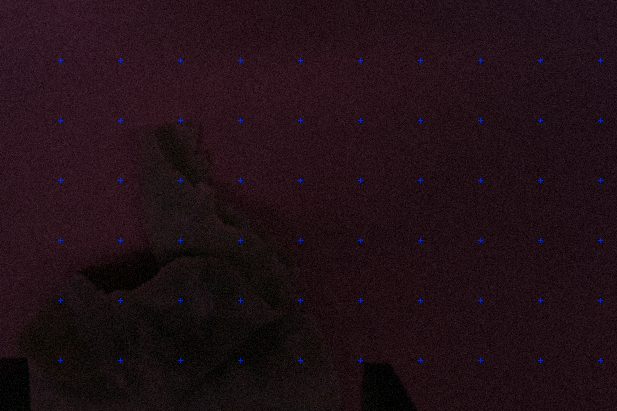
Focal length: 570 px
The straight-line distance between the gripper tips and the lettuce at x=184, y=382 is 1.5 centimetres.
